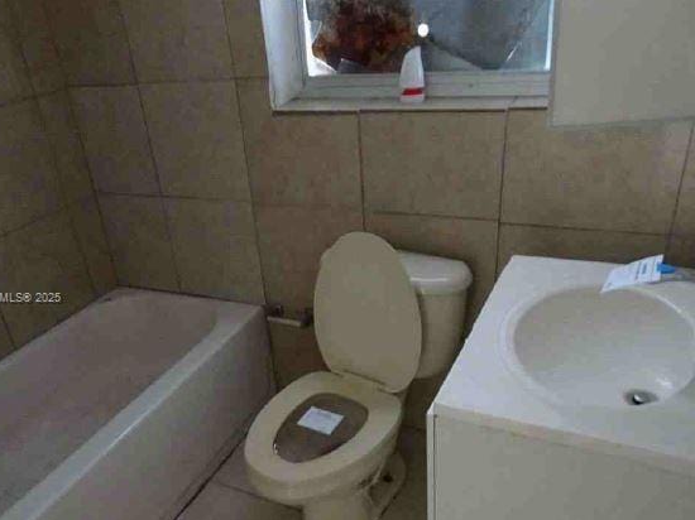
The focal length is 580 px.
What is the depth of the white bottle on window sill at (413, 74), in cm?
153.8
